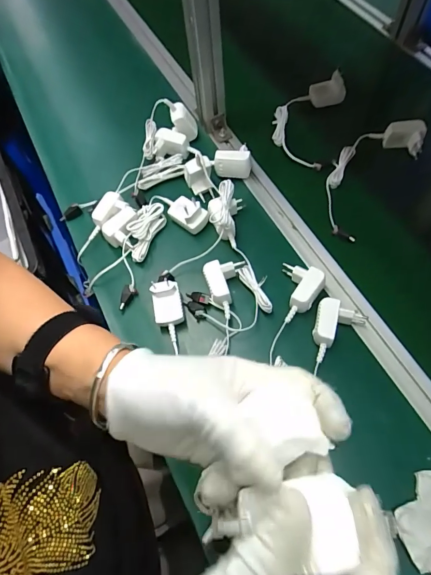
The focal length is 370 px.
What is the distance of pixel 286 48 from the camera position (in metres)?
1.368

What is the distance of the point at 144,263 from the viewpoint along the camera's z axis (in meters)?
0.578

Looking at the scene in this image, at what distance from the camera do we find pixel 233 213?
580 millimetres

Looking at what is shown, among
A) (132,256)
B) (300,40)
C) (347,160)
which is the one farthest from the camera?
(300,40)

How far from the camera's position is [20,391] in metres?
0.265

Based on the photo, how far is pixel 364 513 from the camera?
0.169m

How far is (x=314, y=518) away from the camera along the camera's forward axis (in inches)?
6.62

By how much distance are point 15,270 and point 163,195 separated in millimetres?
347

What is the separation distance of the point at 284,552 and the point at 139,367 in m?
0.122

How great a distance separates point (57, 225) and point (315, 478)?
83.3 centimetres

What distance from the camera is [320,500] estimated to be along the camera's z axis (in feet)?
0.567

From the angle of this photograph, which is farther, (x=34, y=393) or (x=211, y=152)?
(x=211, y=152)

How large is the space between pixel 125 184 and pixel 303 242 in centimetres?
31.5

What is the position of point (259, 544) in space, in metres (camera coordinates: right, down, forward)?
(0.019, 0.112, 0.159)

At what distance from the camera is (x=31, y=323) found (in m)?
0.280

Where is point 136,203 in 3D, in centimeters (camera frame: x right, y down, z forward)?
(-13.3, -14.1, 62.0)

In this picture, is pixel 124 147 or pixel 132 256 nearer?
pixel 132 256

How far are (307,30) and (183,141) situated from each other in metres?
0.947

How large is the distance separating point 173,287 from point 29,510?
342 millimetres

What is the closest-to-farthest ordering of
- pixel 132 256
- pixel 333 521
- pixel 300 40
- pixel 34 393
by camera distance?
1. pixel 333 521
2. pixel 34 393
3. pixel 132 256
4. pixel 300 40

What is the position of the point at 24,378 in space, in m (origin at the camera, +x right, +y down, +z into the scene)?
(-0.138, 0.066, 0.264)

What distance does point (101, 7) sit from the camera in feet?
3.238

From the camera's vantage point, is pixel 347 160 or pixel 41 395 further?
pixel 347 160
